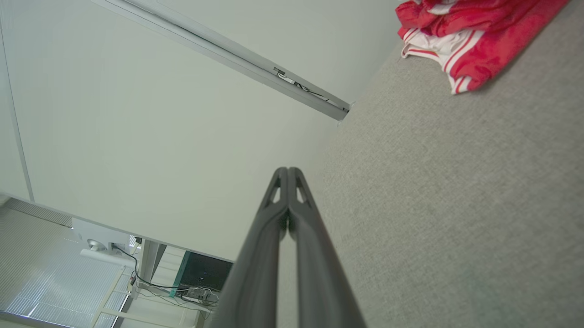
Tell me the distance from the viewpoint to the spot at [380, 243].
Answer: The distance from the camera to the spot at [380, 243] comes out to 21.6 centimeters.
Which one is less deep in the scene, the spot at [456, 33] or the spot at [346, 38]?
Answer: Looking at the spot at [456, 33] and the spot at [346, 38], the camera sits closer to the spot at [456, 33].
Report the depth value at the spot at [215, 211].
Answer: The spot at [215, 211] sits 101.4 centimeters from the camera.
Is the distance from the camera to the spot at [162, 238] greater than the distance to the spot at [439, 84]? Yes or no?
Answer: Yes
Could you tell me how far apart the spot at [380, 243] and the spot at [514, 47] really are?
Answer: Measured point to point, the spot at [380, 243] and the spot at [514, 47] are 19.2 centimeters apart.
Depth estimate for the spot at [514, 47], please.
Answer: In camera coordinates, the spot at [514, 47] has a depth of 16.0 centimeters.
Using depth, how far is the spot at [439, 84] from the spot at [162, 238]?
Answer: The distance of the spot at [439, 84] from the spot at [162, 238] is about 131.2 centimeters.
